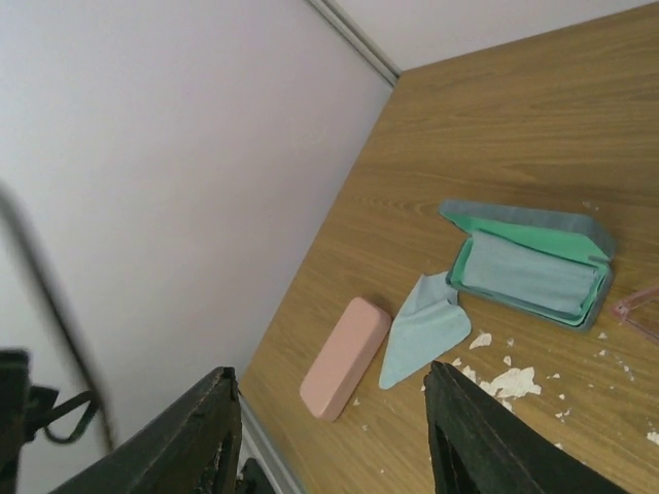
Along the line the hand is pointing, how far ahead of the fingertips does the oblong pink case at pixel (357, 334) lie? 13.9 inches
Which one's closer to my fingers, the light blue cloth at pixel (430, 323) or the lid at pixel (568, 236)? The lid
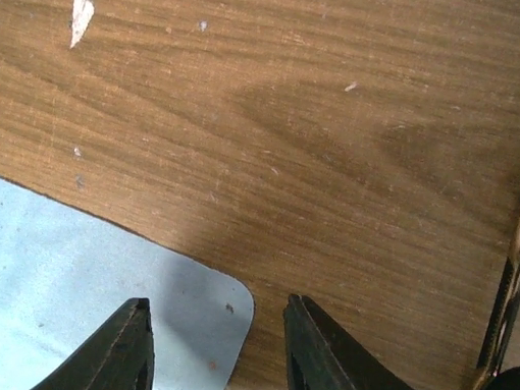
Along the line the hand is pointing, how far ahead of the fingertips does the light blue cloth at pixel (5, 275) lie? 0.7 inches
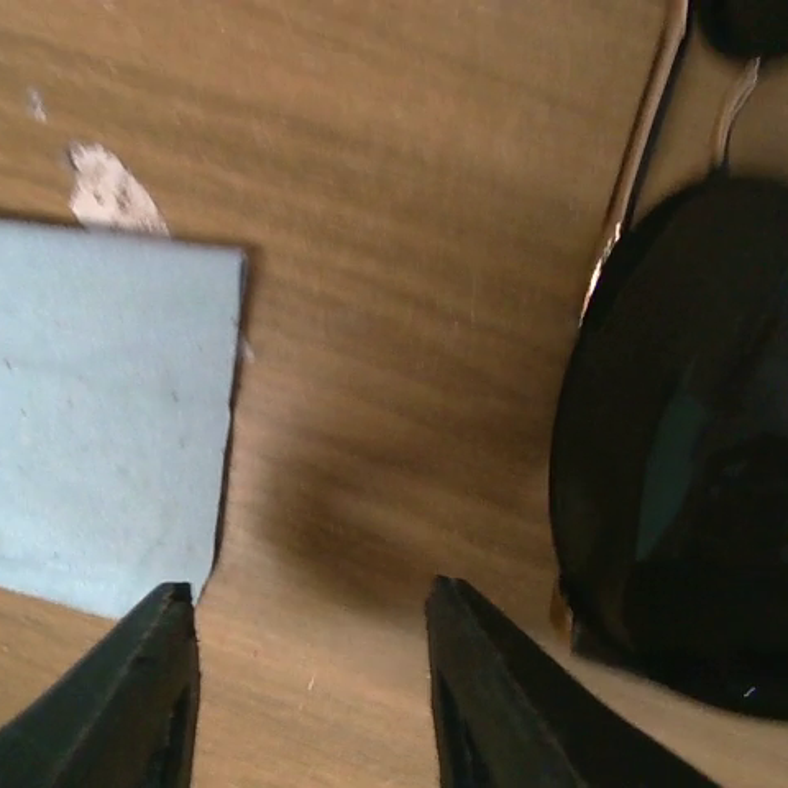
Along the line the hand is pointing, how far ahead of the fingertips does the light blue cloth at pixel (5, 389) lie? 1.5 inches
